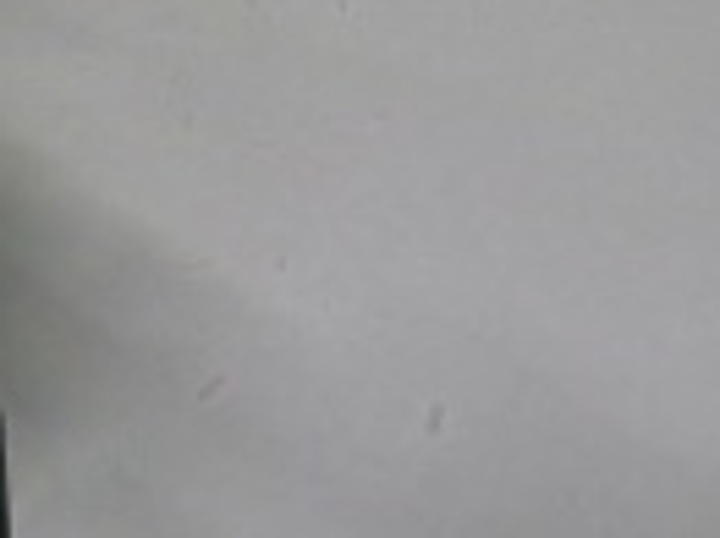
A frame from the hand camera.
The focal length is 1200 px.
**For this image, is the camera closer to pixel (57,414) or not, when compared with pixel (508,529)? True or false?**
false

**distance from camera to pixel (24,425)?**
17.5 cm

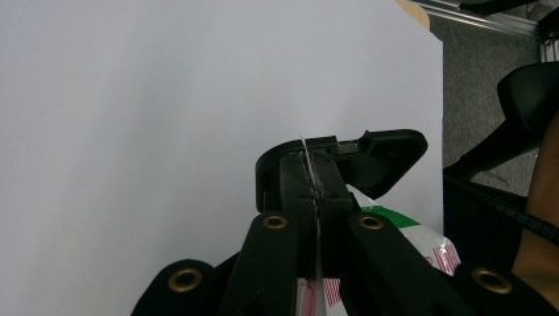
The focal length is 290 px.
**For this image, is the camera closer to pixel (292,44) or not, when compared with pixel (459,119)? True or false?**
true

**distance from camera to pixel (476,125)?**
105.6 cm

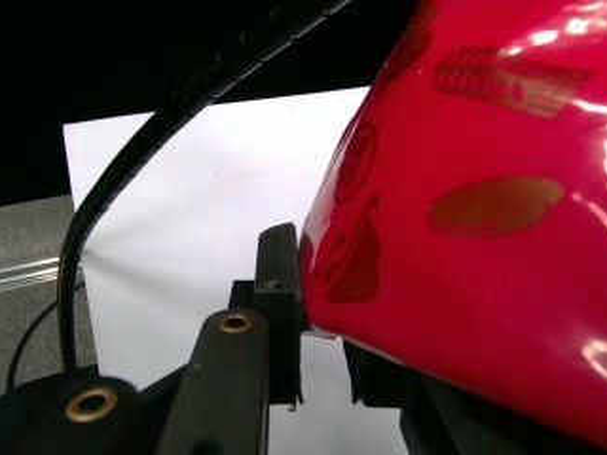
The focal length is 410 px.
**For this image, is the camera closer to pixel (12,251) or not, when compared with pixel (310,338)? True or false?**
false

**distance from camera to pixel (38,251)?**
114.3 cm

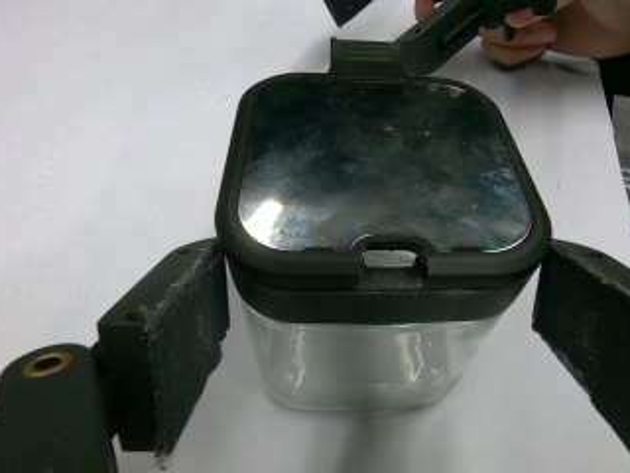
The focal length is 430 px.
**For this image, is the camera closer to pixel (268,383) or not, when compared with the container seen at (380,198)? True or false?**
false

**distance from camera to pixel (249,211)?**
7.9 cm

